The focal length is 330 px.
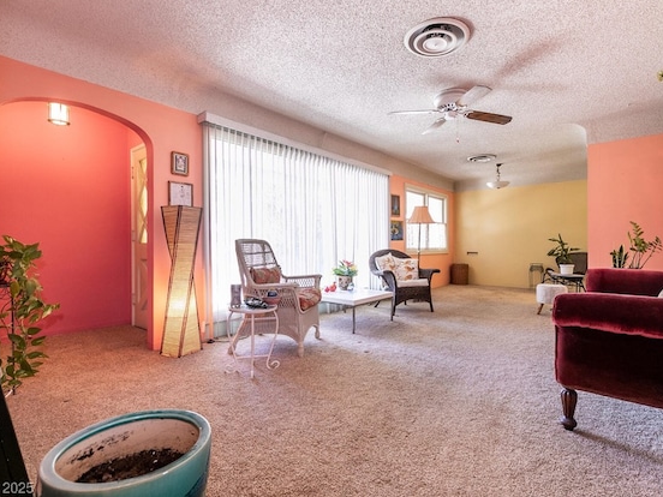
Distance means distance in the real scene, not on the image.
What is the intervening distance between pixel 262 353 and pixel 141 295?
6.42 ft

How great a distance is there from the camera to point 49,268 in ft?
12.2

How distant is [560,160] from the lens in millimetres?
5910

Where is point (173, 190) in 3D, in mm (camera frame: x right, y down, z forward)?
(-1494, -558, 3274)

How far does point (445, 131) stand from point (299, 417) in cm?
415

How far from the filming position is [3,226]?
341 cm

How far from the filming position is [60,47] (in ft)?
8.70

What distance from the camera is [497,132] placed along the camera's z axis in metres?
4.58

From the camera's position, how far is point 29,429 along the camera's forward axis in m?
1.87

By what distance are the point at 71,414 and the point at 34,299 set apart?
1.07 metres

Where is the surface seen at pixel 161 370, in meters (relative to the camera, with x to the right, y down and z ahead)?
(-1.31, 0.95, 2.69)

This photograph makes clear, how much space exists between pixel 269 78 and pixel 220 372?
266 centimetres

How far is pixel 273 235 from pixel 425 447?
292 cm

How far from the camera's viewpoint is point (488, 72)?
2.95 m

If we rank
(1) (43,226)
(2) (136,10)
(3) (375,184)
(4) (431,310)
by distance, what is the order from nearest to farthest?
(2) (136,10)
(1) (43,226)
(4) (431,310)
(3) (375,184)

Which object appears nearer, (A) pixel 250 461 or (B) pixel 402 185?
(A) pixel 250 461

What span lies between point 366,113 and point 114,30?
2524mm

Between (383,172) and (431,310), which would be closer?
(431,310)

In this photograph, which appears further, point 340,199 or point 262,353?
point 340,199

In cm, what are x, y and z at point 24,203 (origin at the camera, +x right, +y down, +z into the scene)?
(-307, -46, 355)

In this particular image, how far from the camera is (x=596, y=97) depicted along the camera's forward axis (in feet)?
11.1

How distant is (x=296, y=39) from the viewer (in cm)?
255

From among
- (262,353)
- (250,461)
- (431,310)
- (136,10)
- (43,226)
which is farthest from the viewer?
(431,310)
